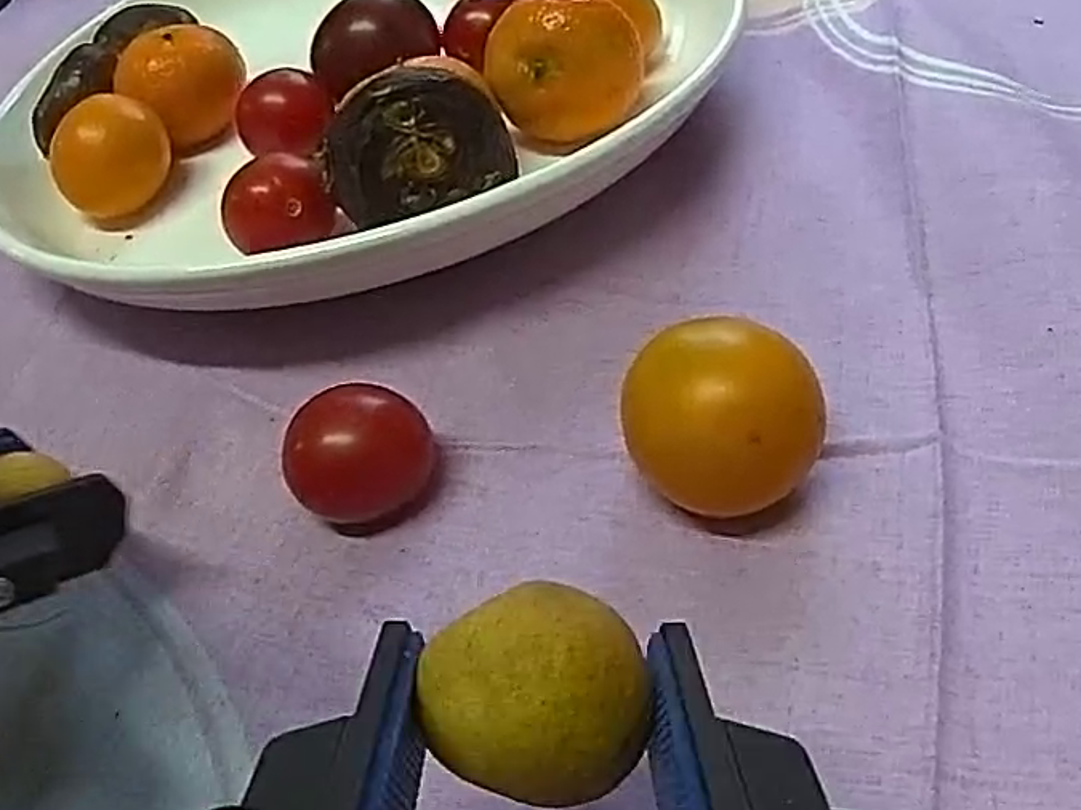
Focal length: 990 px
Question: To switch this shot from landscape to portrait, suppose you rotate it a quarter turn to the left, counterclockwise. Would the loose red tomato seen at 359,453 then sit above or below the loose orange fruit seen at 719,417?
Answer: below

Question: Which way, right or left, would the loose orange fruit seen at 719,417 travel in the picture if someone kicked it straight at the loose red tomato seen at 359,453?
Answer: left

